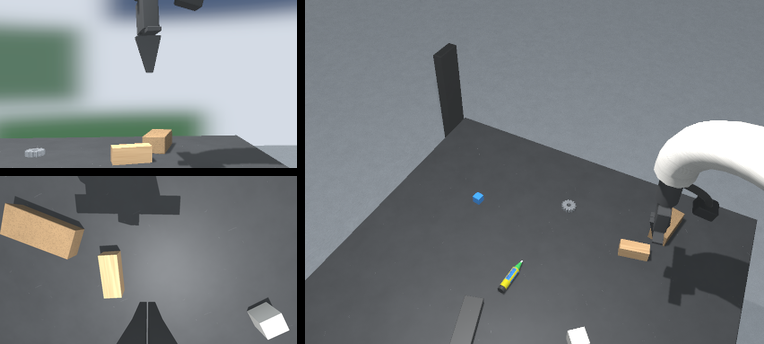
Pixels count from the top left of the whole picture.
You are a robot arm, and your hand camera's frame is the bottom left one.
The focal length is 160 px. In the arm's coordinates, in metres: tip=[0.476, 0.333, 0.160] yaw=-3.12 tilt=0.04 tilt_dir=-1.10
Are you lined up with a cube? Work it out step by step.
Cube: at (268, 320)
Going straight down, the gripper lands at: (149, 257)
Offset right in the picture ≈ 0.187 m
Offset up in the picture ≈ -0.090 m
Picture right, in the arm's axes = (cos(yaw), sin(yaw)) = (cos(-3.12), sin(-3.12)) = (-1.000, -0.022)
Picture up, in the arm's axes = (-sin(yaw), cos(yaw)) = (0.022, -1.000)
Move = offset right × picture right + offset up × picture up = 0.187 × (-1.000, -0.022) + (-0.090) × (0.022, -1.000) = (-0.189, 0.086) m
Target = tip + move = (0.476, 0.333) + (-0.189, 0.086) = (0.287, 0.419) m
Length of the move = √((-0.189)² + 0.086²) = 0.208 m
Lined up (within 0.02 m)? 0.208 ≥ 0.02, so no
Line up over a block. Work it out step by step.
Block: at (111, 274)
Going straight down, the gripper lands at: (149, 257)
Offset right in the picture ≈ -0.057 m
Offset up in the picture ≈ -0.021 m
Picture right, in the arm's axes = (cos(yaw), sin(yaw)) = (cos(-3.12), sin(-3.12)) = (-1.000, -0.022)
Picture up, in the arm's axes = (-sin(yaw), cos(yaw)) = (0.022, -1.000)
Move = offset right × picture right + offset up × picture up = -0.057 × (-1.000, -0.022) + (-0.021) × (0.022, -1.000) = (0.057, 0.022) m
Target = tip + move = (0.476, 0.333) + (0.057, 0.022) = (0.533, 0.355) m
Length of the move = √(0.057² + 0.022²) = 0.061 m
Lined up to begin with (within 0.02 m)? 0.061 ≥ 0.02, so no
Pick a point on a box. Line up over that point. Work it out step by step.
Box: at (41, 230)
Going straight down, the gripper lands at: (149, 257)
Offset right in the picture ≈ -0.153 m
Offset up in the picture ≈ 0.043 m
Picture right, in the arm's axes = (cos(yaw), sin(yaw)) = (cos(-3.12), sin(-3.12)) = (-1.000, -0.022)
Picture up, in the arm's axes = (-sin(yaw), cos(yaw)) = (0.022, -1.000)
Move = offset right × picture right + offset up × picture up = -0.153 × (-1.000, -0.022) + 0.043 × (0.022, -1.000) = (0.154, -0.040) m
Target = tip + move = (0.476, 0.333) + (0.154, -0.040) = (0.630, 0.293) m
Length of the move = √(0.154² + (-0.040)²) = 0.159 m
Lined up to begin with (within 0.02 m)? 0.159 ≥ 0.02, so no
